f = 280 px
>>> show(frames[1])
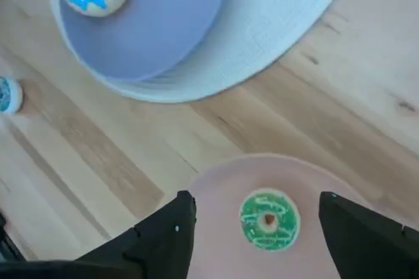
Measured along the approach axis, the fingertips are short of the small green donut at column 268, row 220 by 0.089 meters.
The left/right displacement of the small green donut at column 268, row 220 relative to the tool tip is 0.018 meters to the right.
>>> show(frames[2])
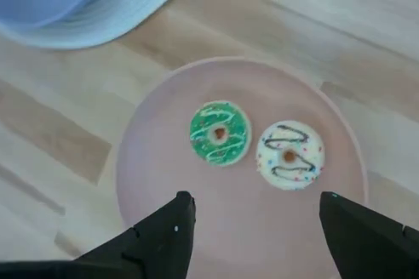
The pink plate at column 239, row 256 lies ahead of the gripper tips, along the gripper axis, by 0.089 meters.
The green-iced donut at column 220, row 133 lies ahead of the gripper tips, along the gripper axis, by 0.103 meters.
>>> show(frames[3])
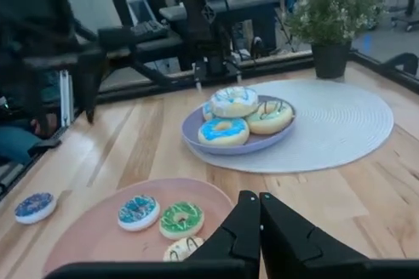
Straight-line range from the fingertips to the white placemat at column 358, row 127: 0.387 meters.
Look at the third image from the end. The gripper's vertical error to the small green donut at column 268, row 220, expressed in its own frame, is 0.068 meters down.
